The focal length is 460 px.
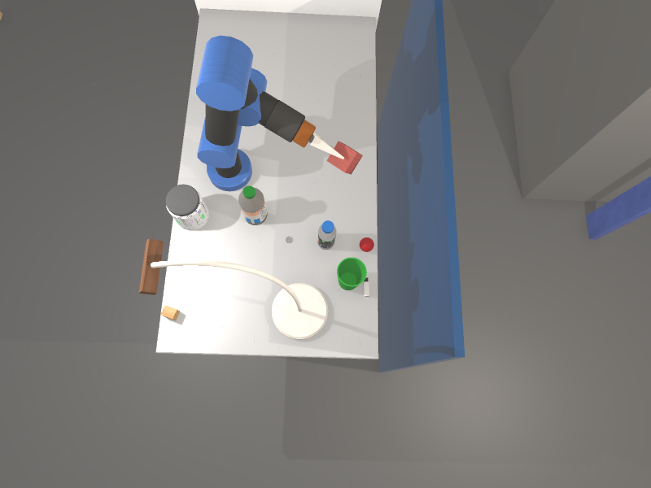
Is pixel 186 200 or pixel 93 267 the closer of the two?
pixel 186 200

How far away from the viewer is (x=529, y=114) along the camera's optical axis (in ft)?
6.748

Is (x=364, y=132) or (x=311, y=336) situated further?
(x=364, y=132)

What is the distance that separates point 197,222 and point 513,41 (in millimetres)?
1974

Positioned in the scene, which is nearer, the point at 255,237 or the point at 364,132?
the point at 255,237

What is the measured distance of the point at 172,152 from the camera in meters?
2.095

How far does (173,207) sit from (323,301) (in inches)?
17.50

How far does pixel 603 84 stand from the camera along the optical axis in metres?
1.533

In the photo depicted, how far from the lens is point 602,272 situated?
2008 millimetres

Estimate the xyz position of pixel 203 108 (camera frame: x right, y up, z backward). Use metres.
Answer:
(-0.363, 0.401, -1.375)

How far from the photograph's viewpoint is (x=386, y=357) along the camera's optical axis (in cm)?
170.7

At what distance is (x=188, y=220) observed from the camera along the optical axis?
1.182 metres

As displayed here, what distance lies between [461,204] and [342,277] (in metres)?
1.046

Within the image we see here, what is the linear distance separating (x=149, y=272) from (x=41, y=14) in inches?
87.44

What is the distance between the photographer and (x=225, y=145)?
3.626 feet

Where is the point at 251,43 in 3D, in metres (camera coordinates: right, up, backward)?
(-0.233, 0.627, -1.450)

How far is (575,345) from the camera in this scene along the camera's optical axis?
6.266 feet
